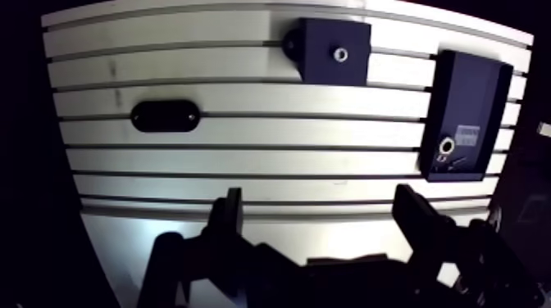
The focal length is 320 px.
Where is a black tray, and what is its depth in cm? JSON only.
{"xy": [474, 82], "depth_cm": 40.1}
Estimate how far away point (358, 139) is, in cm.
45.4
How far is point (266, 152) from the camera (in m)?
0.465
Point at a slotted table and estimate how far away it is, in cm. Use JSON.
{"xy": [246, 161], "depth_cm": 47.2}
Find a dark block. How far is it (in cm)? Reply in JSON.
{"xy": [316, 52], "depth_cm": 32.8}
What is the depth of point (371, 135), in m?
0.452
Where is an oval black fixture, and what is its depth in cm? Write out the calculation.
Position in the image: (164, 115)
Edges: (165, 100), (165, 132)
Span in pixels = 132 − 100 = 32 px
True span ≈ 4.5 cm
Distance = focal length × true span / span in pixels = 320 × 4.5 / 32 = 45.0 cm
